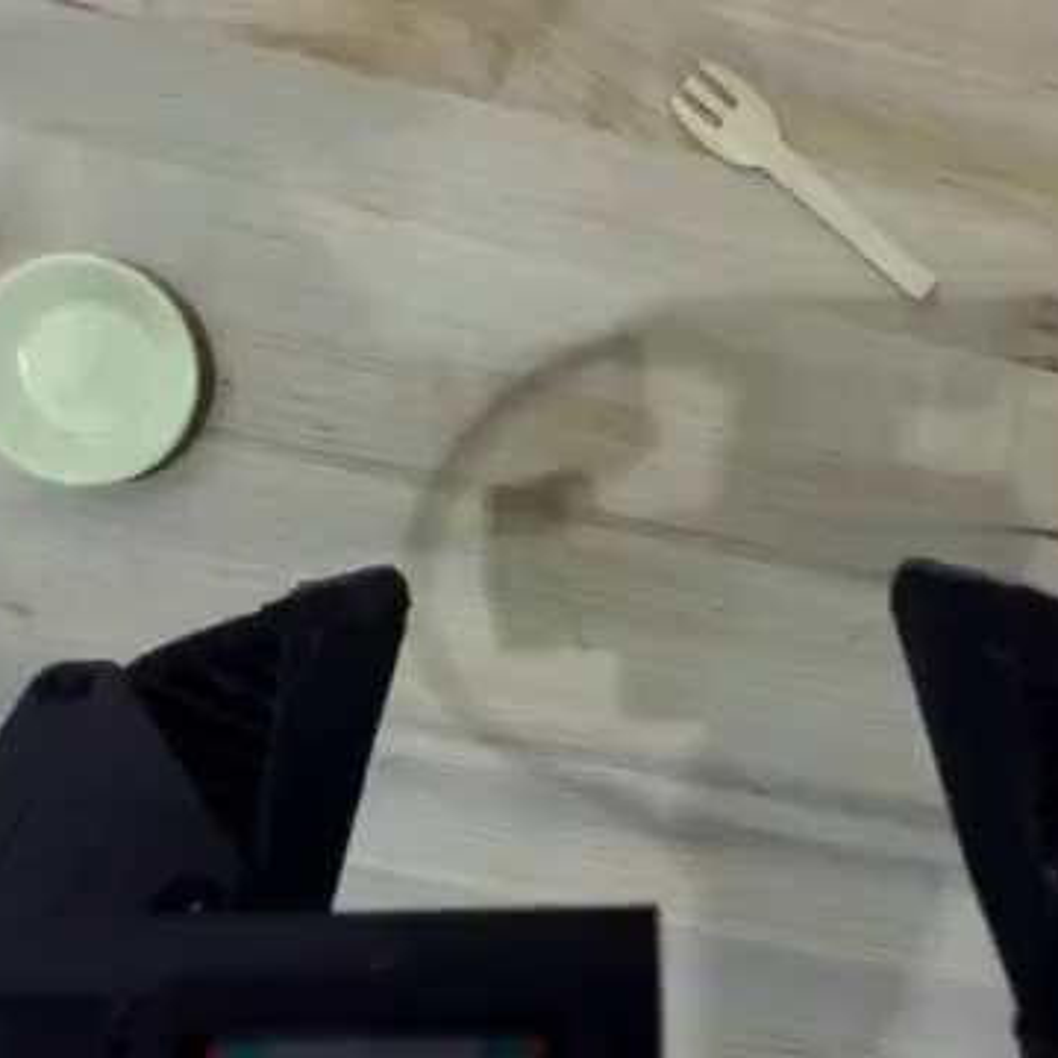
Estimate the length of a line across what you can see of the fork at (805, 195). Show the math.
True size ≈ 10.8 cm
Edge pixels: (685, 75), (903, 293)
Size in pixels = √((903 - 685)² + (293 - 75)²) = 308 px
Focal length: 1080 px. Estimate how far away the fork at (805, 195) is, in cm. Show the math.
Depth = focal length × true size / size in pixels = 1080 × 10.8 / 308 = 37.9 cm
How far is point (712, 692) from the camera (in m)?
0.41
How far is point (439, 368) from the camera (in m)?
0.39
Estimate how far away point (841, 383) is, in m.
0.39
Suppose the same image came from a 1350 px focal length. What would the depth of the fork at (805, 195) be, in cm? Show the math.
Depth = focal length × true size / size in pixels = 1350 × 10.8 / 308 = 47.3 cm
